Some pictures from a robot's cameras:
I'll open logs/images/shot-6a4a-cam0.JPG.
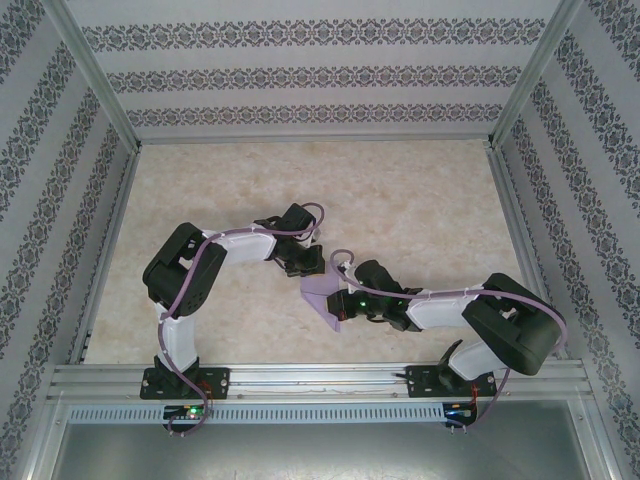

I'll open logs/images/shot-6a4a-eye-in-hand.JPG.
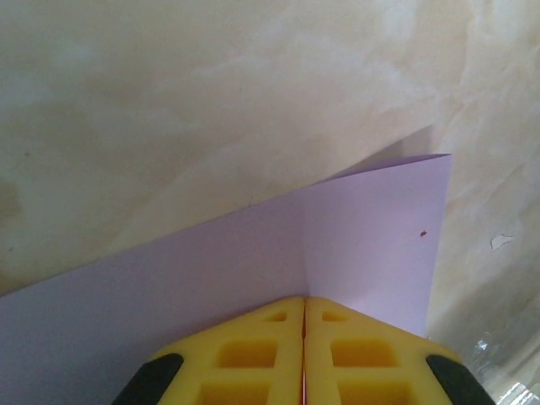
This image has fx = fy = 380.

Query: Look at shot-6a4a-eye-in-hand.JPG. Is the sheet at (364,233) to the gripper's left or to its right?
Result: right
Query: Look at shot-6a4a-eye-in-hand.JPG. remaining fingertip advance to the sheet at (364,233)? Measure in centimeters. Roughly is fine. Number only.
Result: 1
